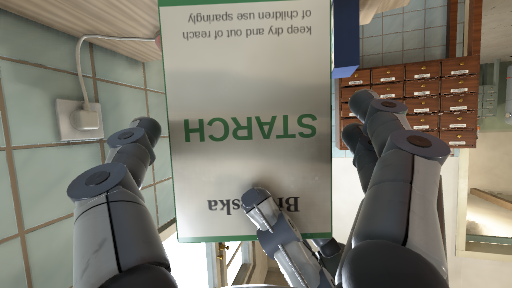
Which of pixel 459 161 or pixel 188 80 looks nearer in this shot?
pixel 188 80

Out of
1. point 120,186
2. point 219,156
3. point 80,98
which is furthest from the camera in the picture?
point 80,98

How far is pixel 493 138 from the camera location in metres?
3.84

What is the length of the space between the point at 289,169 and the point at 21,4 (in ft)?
1.65

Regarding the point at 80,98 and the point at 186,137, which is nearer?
the point at 186,137

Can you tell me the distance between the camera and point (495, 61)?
3.52 metres

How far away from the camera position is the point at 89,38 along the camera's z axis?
429 millimetres

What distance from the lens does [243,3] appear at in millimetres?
110

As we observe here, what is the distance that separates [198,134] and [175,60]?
45 mm

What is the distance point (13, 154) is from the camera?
33.0cm

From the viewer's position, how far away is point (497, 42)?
271.9 cm

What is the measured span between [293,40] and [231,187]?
9.5 cm

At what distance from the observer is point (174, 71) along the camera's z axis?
114 millimetres

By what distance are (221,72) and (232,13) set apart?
3.3 cm

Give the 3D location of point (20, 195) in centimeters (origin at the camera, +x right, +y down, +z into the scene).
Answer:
(-41.0, 9.0, 33.7)

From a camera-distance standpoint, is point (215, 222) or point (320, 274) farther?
point (215, 222)

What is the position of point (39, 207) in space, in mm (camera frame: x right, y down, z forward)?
(-402, 118, 360)

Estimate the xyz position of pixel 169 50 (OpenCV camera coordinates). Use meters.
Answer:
(-0.050, -0.055, 0.113)

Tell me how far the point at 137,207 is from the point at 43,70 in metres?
0.50

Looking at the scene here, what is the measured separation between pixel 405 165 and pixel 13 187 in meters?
0.54

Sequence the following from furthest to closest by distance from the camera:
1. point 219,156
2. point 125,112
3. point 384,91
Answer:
point 384,91 > point 125,112 > point 219,156

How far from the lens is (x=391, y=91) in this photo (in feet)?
4.66

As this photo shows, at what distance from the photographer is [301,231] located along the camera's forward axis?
0.401ft
